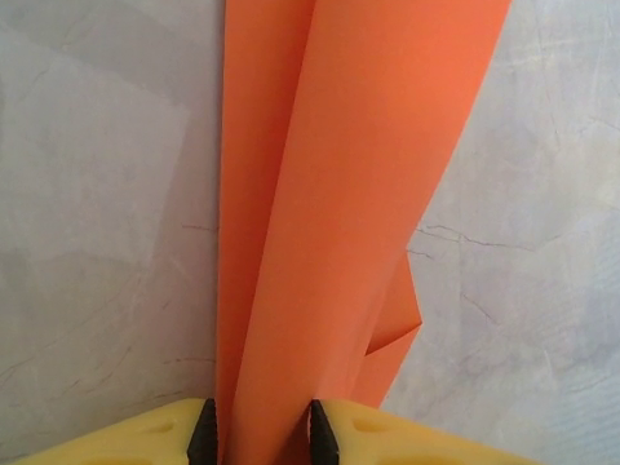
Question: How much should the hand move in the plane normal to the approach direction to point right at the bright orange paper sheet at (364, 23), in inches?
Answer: 0.7in right, then 2.6in up.

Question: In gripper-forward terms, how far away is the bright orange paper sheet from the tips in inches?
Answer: 0.9in.

